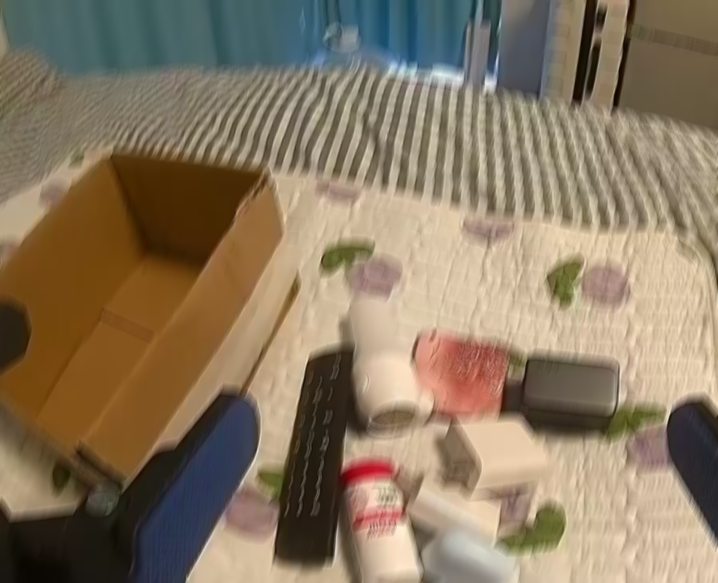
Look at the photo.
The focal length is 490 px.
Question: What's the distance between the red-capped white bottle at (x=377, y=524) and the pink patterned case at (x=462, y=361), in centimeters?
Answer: Approx. 13.9 cm

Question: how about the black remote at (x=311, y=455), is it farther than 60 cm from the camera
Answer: No

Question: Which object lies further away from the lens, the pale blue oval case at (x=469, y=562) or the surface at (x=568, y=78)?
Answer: The surface at (x=568, y=78)

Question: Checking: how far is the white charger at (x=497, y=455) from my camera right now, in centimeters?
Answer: Approx. 27.4 cm

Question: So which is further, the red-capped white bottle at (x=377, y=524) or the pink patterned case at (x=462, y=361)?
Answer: The pink patterned case

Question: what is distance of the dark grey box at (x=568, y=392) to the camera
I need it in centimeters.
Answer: Approx. 29.5 cm

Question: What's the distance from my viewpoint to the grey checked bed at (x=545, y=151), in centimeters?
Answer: Approx. 48.2 cm

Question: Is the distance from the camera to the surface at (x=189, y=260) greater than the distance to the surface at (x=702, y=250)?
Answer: Yes

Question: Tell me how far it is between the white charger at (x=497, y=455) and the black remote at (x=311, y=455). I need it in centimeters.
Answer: Approx. 11.2 cm

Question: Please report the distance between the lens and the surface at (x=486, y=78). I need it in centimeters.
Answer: Approx. 206.0 cm

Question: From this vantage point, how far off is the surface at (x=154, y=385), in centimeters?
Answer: Approx. 24.6 cm

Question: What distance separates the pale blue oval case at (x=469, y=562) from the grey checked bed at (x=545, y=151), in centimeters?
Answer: Approx. 41.5 cm

